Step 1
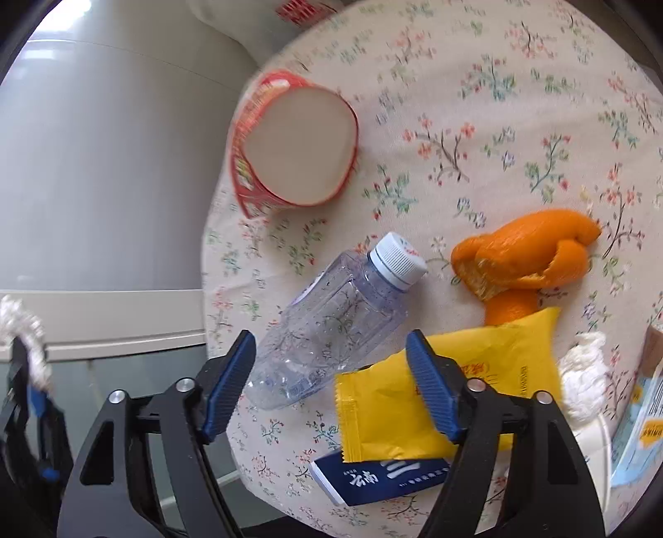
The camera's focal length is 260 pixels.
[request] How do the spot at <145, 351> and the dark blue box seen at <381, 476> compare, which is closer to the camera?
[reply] dark blue box seen at <381, 476>
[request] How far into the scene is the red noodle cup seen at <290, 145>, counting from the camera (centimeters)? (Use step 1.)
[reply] 15.4
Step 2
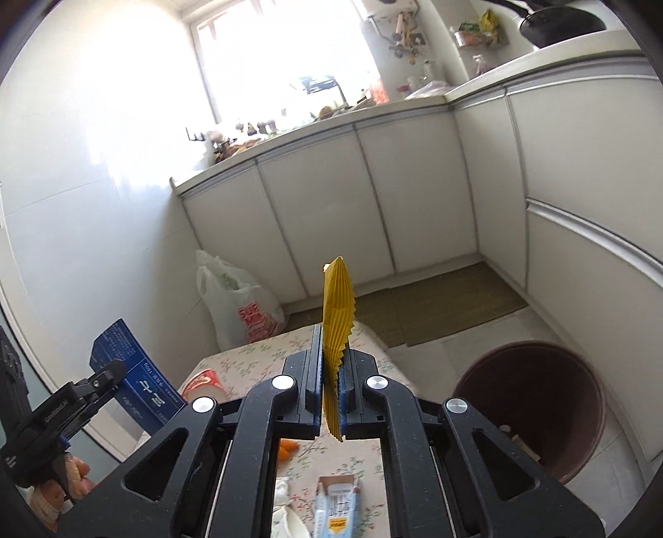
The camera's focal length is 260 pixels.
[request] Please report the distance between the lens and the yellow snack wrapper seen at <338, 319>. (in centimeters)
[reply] 9.6
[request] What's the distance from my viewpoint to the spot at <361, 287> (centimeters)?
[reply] 112.7
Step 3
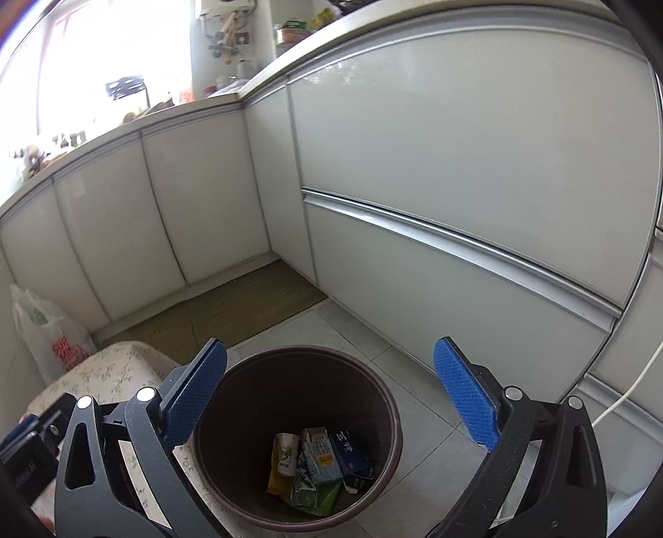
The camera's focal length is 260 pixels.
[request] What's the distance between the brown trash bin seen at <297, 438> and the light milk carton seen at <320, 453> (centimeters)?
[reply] 5.5
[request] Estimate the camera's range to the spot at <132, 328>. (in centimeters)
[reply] 82.9
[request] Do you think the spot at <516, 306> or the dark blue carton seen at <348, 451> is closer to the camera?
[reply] spot at <516, 306>
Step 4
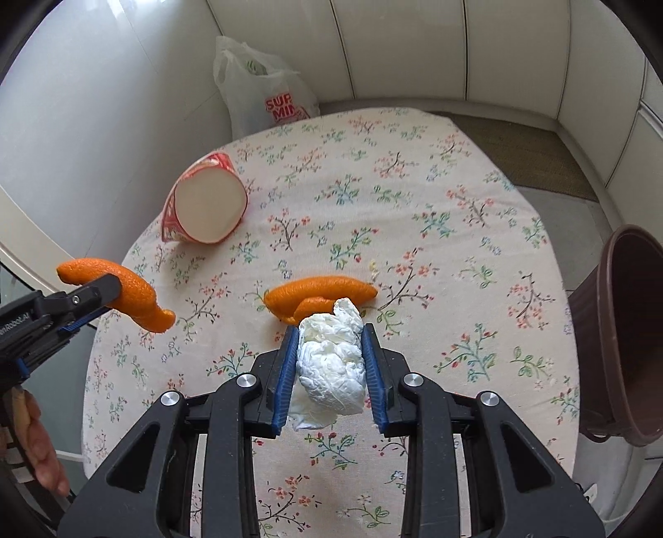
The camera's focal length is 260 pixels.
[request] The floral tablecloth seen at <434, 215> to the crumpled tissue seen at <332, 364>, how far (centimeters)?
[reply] 19.7
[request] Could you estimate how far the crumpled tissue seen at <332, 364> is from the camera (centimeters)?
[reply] 9.5
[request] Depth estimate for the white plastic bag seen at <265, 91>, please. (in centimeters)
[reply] 60.0
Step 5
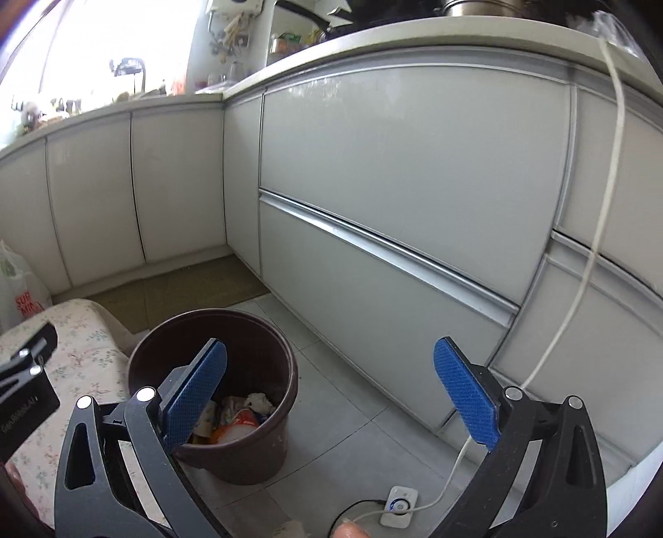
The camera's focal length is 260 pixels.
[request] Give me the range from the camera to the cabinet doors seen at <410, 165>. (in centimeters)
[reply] 33.6
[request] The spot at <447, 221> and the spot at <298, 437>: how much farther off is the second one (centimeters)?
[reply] 15.5
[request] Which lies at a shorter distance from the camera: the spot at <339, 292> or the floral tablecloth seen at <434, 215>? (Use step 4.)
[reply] spot at <339, 292>
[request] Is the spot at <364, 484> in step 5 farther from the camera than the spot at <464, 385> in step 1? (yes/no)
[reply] yes
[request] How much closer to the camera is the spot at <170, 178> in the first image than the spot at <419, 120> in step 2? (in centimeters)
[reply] 41.2
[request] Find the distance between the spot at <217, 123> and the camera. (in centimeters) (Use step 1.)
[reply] 47.0
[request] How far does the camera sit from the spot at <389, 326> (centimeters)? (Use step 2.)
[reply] 92.4
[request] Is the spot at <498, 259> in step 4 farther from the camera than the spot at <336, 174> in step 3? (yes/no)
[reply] no
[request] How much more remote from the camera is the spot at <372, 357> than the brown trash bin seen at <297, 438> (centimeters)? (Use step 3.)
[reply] 27.6
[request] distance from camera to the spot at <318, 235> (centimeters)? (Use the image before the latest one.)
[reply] 25.7
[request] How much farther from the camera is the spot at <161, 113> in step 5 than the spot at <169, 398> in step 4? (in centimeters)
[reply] 61.7
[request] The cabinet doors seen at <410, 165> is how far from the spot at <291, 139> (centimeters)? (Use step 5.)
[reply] 33.0
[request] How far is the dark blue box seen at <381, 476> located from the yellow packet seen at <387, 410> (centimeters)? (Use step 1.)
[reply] 6.9
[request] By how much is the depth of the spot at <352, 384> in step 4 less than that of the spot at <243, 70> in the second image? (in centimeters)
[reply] 114.5
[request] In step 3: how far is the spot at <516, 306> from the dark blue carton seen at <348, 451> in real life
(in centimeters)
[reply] 37.2
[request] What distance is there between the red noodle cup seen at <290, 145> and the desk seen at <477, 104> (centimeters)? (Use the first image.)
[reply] 13.8
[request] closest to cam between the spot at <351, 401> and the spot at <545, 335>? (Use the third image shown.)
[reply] spot at <545, 335>
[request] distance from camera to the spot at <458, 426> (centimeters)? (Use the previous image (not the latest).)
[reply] 6.2
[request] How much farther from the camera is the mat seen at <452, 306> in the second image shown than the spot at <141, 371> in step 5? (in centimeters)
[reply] 60.2
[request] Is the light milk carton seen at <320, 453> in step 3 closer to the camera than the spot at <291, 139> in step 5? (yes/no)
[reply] yes
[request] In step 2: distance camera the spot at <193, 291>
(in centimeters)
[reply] 94.6
